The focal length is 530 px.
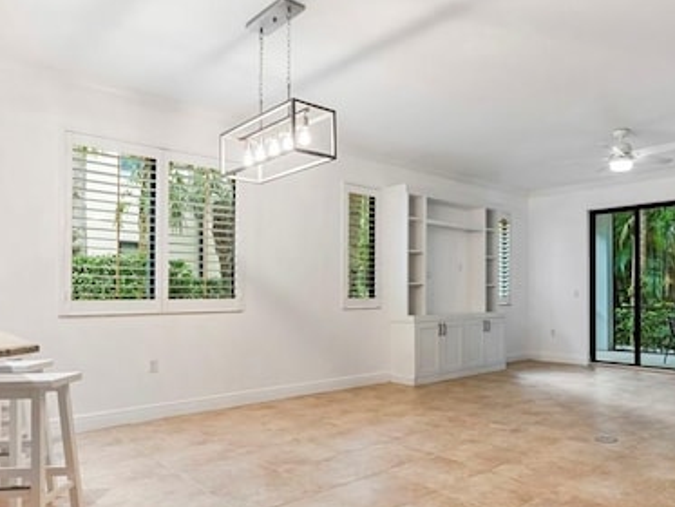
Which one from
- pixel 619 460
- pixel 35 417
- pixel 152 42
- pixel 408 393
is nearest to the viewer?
pixel 35 417

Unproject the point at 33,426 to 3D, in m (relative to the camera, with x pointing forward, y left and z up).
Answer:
(2.46, 1.24, -0.74)

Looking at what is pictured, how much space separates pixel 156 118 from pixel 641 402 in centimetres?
541

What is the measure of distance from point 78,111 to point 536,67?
375 cm

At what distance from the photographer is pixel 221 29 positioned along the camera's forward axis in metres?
3.74

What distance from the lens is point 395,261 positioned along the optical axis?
6.71 meters

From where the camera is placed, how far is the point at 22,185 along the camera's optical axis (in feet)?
15.3

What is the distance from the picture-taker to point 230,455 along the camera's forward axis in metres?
3.84

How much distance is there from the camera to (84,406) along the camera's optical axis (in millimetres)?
4720

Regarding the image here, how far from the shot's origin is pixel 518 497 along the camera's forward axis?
2.74 meters

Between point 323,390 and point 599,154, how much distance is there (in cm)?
437

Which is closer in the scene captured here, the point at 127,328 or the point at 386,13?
the point at 386,13

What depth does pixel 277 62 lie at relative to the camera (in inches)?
165

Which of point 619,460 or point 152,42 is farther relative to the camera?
point 152,42

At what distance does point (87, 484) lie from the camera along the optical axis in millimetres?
3415

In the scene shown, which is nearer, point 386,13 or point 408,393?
point 386,13

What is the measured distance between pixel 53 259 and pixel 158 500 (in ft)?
7.99

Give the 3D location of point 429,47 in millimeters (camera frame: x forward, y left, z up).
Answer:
(3734, -673, 1440)

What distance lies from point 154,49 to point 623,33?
325 centimetres

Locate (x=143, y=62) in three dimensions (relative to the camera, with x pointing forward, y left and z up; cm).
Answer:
(440, 140, 142)

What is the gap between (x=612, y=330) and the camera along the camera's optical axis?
7.45m

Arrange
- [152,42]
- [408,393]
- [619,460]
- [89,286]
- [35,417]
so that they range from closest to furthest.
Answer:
[35,417] < [619,460] < [152,42] < [89,286] < [408,393]

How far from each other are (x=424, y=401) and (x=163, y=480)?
279 cm
